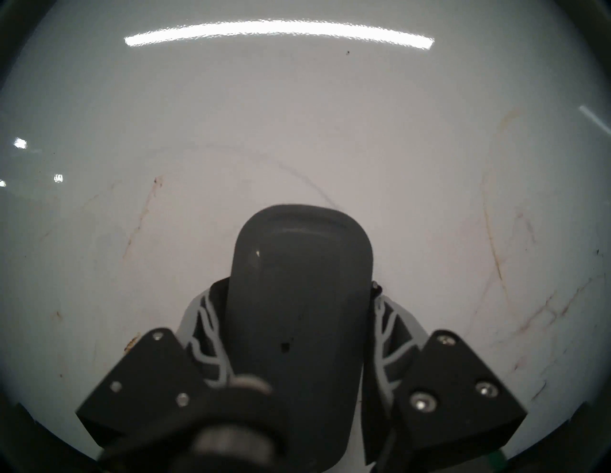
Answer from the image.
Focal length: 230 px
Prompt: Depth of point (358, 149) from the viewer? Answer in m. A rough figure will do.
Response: around 0.12 m

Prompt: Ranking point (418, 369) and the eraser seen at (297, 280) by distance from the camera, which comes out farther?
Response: the eraser seen at (297, 280)

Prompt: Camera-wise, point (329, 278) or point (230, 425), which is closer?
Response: point (230, 425)

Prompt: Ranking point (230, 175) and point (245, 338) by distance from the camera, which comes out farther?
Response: point (230, 175)

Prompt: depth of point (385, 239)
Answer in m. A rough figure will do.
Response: around 0.12 m

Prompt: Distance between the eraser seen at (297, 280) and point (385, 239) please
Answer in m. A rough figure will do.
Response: around 0.05 m

